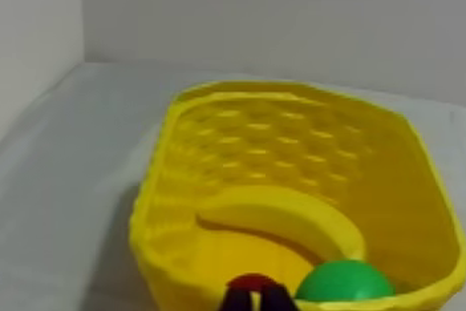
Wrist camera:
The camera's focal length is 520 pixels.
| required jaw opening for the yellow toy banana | 4 centimetres |
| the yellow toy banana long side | 13 centimetres |
